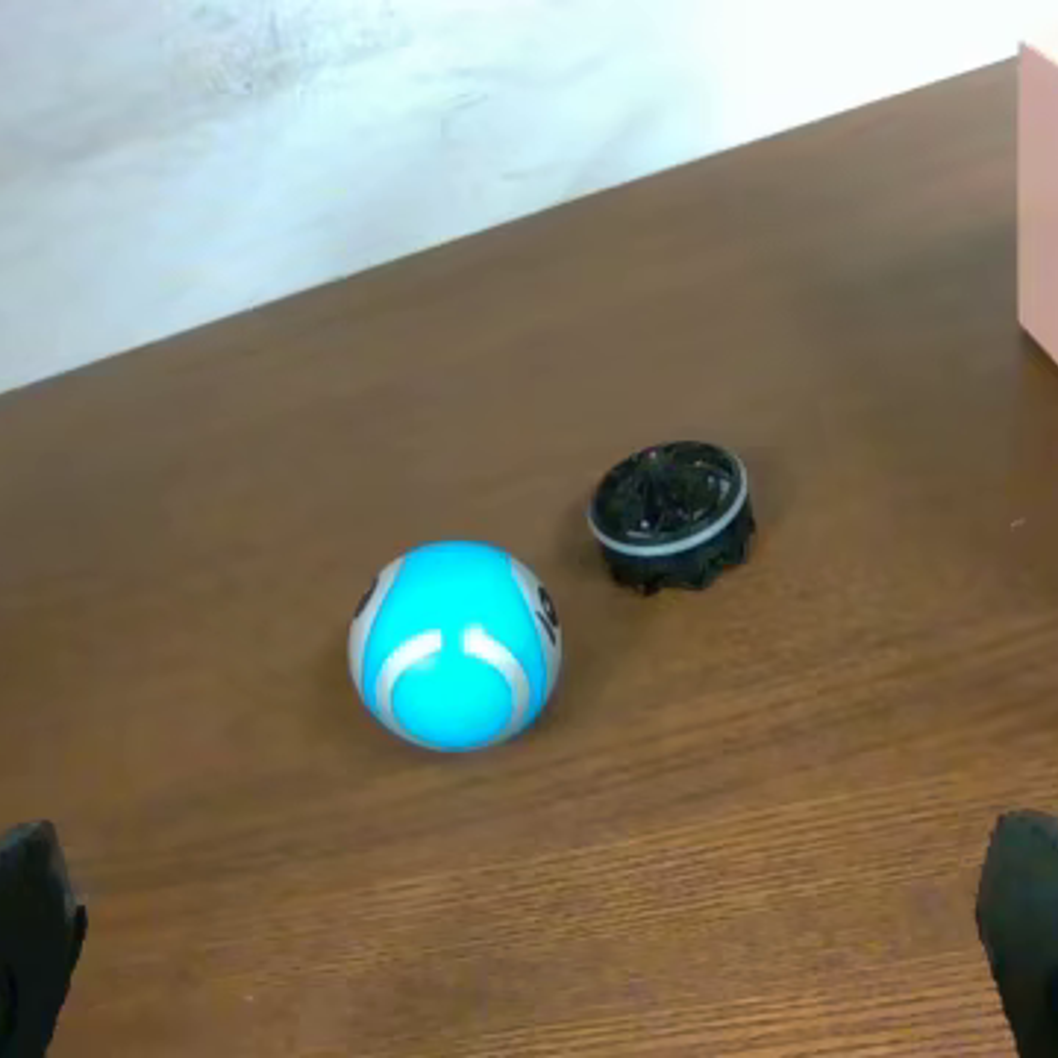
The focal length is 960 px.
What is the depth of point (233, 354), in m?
0.568
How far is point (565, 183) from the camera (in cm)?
56.9
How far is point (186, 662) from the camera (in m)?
0.363
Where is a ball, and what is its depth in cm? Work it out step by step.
Position in the image: (454, 645)
Endpoints: (351, 646), (559, 646)
Apparent size = 559 - 351 = 208 px
Real size ~ 5.7 cm
Depth = focal length * real size / apparent size = 960 * 5.7 / 208 = 26.3 cm
